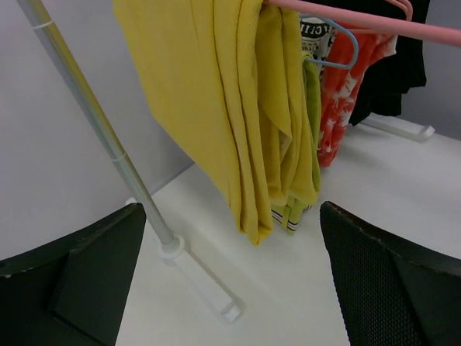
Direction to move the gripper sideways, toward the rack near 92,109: left.
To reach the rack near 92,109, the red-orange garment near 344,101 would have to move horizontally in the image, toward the left.
